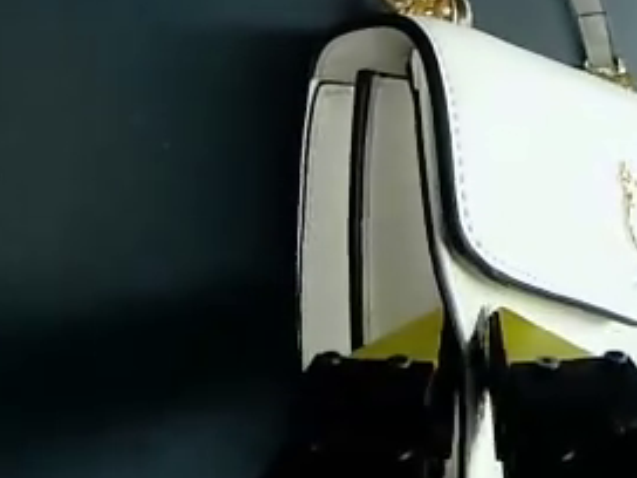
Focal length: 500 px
the small gold clasp at (635, 202) depth (from camera)	14.5 cm
the spot at pixel (457, 364) or the spot at pixel (385, 284) farther away	the spot at pixel (385, 284)
the spot at pixel (558, 219) depth value	12.0 cm
the spot at pixel (92, 432) z distance from camera	11.5 cm
